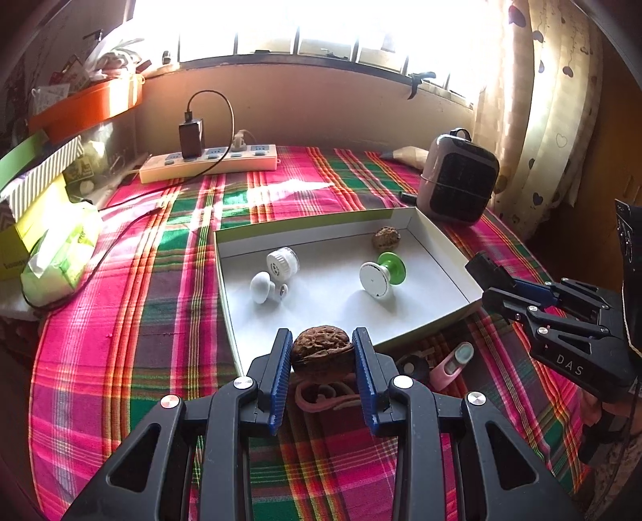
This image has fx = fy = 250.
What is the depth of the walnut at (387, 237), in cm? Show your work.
Physical size ≈ 3.0 cm
Opposite edges: (374, 247), (397, 231)
Apparent size = √((397 - 374)² + (247 - 231)²) = 28 px
Distance = focal length · physical size / apparent size = 250 · 3.0 / 28 = 26.8 cm
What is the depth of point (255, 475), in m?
0.113
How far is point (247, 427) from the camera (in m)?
0.063
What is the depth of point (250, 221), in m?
0.281
